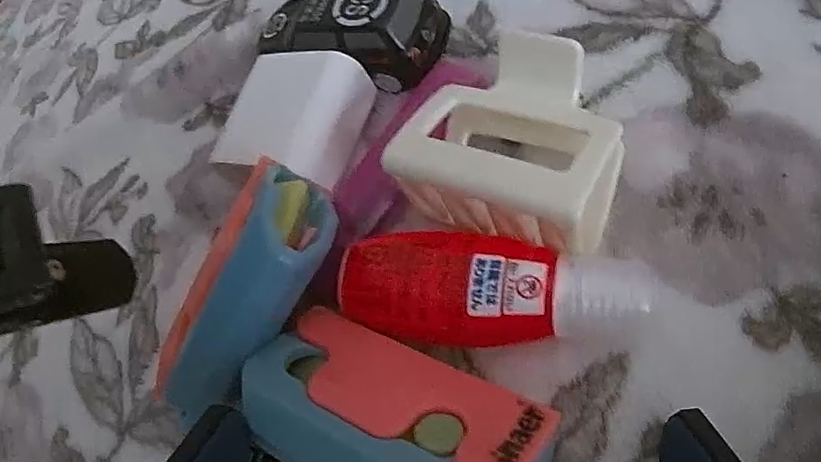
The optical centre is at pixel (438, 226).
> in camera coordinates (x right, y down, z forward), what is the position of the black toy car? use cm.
[-2.9, -7.1, 15.7]
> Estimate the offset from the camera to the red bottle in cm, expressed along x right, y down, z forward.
[0.2, 0.7, 12.3]
